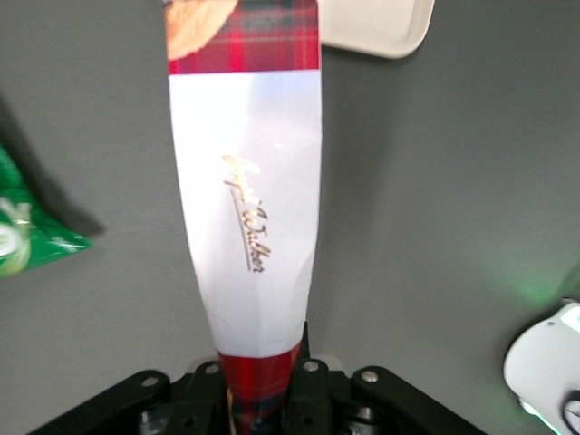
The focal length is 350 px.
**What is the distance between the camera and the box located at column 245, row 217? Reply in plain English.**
It's roughly 85 mm from the lens.

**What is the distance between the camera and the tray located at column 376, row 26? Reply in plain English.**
It's roughly 344 mm from the lens.

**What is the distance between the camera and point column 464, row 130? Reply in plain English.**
It's roughly 384 mm from the lens.

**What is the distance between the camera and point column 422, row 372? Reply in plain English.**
It's roughly 478 mm from the lens.

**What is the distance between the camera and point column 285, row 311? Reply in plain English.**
It's roughly 93 mm from the lens.

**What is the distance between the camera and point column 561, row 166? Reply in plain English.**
It's roughly 409 mm from the lens.

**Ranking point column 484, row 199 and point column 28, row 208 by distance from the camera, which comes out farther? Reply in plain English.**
Looks like point column 484, row 199.

